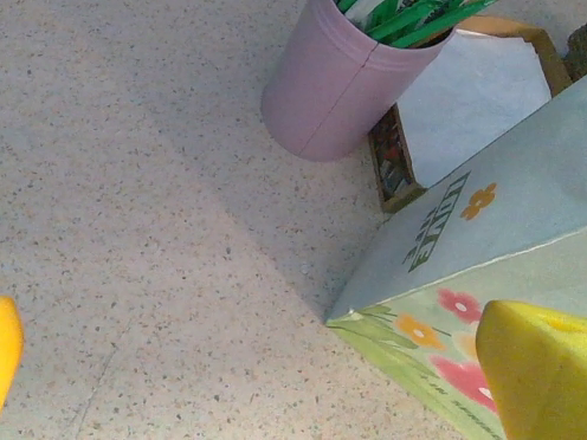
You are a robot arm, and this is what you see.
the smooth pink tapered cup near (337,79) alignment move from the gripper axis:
63 mm to the right, 29 mm down
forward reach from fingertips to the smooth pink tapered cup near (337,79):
253 mm
